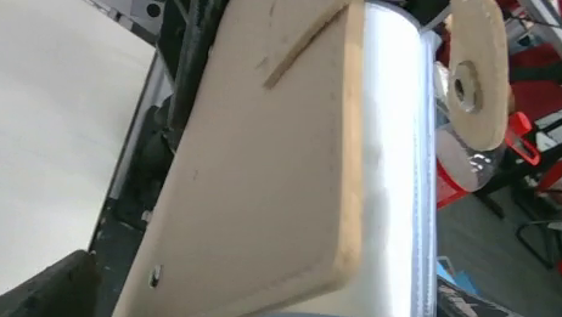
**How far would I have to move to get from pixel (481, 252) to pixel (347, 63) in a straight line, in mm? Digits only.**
3402

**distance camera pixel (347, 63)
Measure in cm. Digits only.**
9.6

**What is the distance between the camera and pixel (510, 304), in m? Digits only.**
3.143

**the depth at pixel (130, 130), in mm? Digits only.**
698

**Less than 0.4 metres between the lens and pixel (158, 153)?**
No

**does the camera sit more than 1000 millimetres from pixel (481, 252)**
Yes

